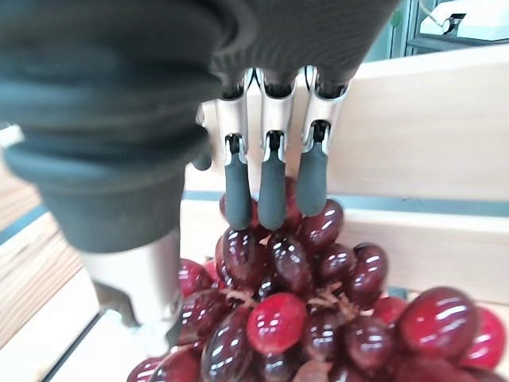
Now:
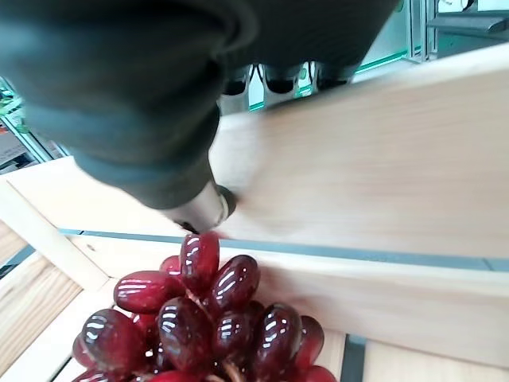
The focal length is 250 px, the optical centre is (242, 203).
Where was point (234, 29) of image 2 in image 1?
on the gripper
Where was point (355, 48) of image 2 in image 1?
on the gripper
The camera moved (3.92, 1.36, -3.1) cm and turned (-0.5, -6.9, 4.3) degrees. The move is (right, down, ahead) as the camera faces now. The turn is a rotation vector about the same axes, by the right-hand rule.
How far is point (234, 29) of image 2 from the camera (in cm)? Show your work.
Same point in image 1: it moves with the camera, so can't triangulate
Depth ≈ 5.1 cm
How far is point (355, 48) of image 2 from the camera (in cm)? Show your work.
Same point in image 1: it moves with the camera, so can't triangulate
Depth ≈ 6.6 cm
